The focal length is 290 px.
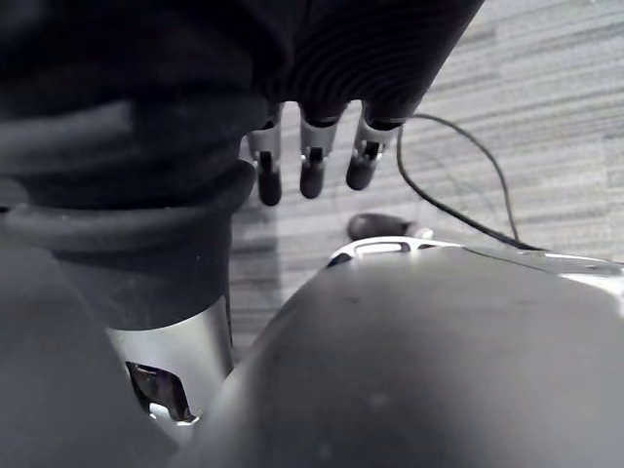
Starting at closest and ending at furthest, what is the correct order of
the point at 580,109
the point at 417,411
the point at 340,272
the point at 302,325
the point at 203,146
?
the point at 203,146 → the point at 417,411 → the point at 302,325 → the point at 340,272 → the point at 580,109

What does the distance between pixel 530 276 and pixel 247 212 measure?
0.672 metres

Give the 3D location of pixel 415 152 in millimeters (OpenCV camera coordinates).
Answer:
(222, -183, 585)

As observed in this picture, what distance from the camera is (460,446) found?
2.56 inches

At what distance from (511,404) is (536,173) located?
582 mm

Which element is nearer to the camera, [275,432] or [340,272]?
[275,432]

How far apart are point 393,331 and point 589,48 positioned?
679mm

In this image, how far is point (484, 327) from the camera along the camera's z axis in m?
0.098

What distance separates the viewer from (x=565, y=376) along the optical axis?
0.078m

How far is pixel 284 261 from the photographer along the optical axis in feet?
2.291

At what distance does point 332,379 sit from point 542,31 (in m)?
0.702

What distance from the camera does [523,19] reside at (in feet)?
1.663

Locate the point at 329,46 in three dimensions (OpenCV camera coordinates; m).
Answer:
(0.006, -0.046, 0.068)

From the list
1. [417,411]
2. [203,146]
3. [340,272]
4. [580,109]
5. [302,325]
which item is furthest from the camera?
[580,109]

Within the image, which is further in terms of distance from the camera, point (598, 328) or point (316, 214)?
point (316, 214)

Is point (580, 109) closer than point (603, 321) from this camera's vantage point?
No

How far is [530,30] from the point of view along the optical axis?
504 millimetres

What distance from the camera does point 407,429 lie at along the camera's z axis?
0.070 metres

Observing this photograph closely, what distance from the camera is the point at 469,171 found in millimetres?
548

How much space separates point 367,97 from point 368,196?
0.545 metres

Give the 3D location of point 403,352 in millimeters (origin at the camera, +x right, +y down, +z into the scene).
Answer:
(30, 32, 90)

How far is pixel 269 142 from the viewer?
0.406 feet

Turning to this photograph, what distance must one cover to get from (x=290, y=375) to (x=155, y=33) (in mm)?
84
